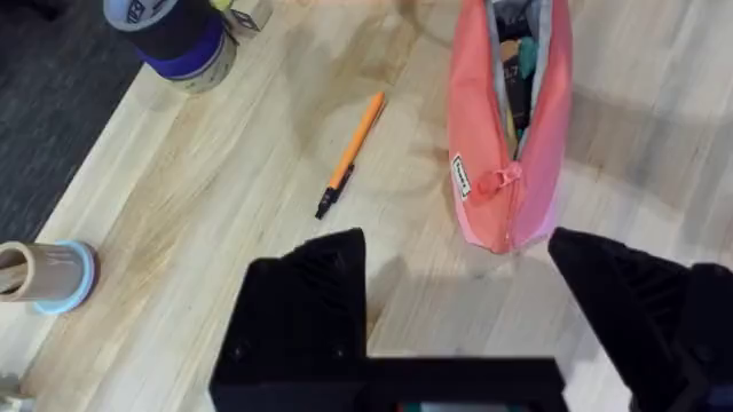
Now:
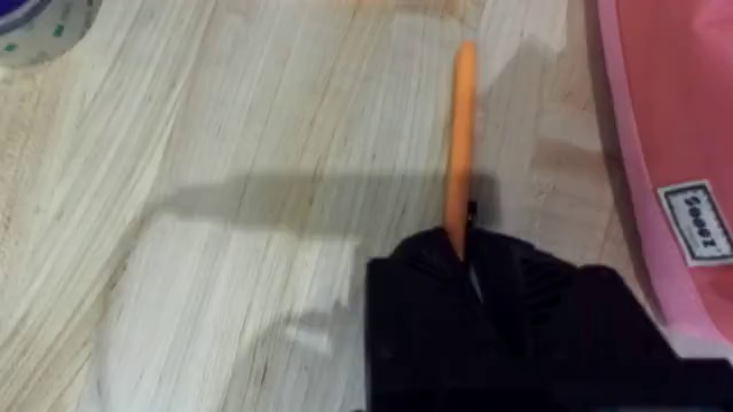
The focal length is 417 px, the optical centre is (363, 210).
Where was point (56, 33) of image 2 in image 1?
[210, 81]
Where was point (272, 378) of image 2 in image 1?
[265, 239]
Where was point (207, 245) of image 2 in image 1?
[250, 176]
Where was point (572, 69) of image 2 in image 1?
[439, 106]
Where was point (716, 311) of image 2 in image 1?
[471, 223]
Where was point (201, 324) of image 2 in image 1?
[240, 210]
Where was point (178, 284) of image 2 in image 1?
[234, 191]
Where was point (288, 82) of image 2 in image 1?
[300, 106]
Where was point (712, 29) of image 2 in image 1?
[457, 84]
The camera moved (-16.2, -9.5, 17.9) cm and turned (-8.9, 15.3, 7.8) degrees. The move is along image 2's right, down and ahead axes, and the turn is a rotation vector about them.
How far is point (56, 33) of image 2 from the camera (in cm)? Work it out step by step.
Match in image 1: (210, 81)
Lens distortion: small
Corrected for the turn = (210, 81) rotated by (8.9, -15.3, -7.8) degrees = (23, 13)
Parallax in x = 23 - 56 = -33 px
Pixels from centre = 23 - 363 = -340 px
Depth = (focal length × move right - pixels from centre × move ahead) / parallax = (417 × (-16.2) - (-340) × 17.9) / (-33) = (-6755.4 - (-6086)) / (-33) = -669.4 / (-33) = 20.3 cm
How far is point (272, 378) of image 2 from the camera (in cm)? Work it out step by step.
Match in image 1: (265, 239)
Lens distortion: small
Corrected for the turn = (265, 239) rotated by (8.9, -15.3, -7.8) degrees = (138, 196)
Parallax in y = 196 - 378 = -182 px
Pixels from centre = 196 - 210 = -14 px
Depth = (focal length × move down - pixels from centre × move ahead) / parallax = (417 × (-9.5) - (-14) × 17.9) / (-182) = (-3961.5 - (-250.6)) / (-182) = -3710.9 / (-182) = 20.4 cm
